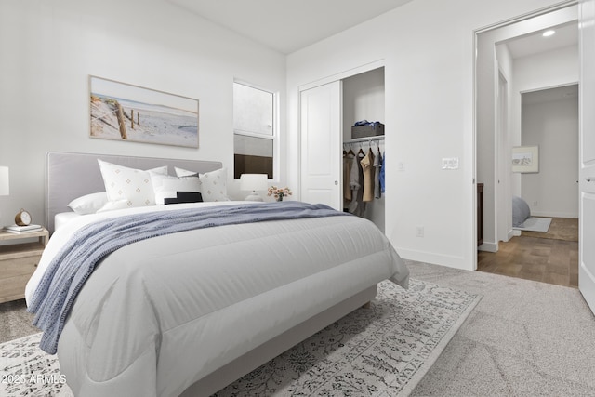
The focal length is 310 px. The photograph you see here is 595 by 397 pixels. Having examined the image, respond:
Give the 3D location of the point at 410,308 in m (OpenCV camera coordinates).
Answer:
(0.78, 0.76, 2.11)

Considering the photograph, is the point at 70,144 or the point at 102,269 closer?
the point at 102,269

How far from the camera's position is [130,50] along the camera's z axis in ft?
10.5

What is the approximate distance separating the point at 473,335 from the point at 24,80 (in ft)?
12.7

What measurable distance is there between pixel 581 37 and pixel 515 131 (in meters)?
3.71

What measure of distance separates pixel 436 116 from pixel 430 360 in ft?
8.57

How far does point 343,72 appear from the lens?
4.20 metres

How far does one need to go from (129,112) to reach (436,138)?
3.28 metres

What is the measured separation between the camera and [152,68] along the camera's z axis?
11.1 feet

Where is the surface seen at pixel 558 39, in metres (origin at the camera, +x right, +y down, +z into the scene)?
(4.05, -2.47, 4.74)

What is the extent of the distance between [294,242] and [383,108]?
13.0ft

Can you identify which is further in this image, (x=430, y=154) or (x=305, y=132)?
(x=305, y=132)

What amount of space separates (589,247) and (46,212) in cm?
421

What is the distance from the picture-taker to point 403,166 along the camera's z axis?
11.8ft

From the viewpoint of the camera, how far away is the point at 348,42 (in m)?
4.14

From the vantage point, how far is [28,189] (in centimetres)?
263

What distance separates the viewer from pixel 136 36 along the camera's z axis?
3.25 m

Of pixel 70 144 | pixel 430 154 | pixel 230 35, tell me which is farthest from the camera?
pixel 230 35

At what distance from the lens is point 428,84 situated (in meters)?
3.37

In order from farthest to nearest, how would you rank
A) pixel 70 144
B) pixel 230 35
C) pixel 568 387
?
pixel 230 35 > pixel 70 144 > pixel 568 387

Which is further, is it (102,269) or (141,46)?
(141,46)

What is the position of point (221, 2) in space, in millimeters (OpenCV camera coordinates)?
(-871, -2254, 3510)

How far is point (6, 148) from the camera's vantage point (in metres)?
2.52
